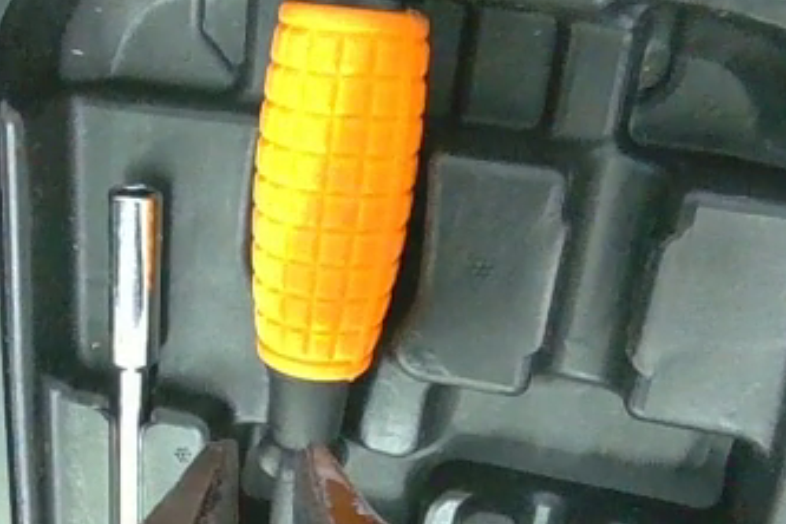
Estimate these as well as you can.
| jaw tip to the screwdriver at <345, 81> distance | 2.4 inches |
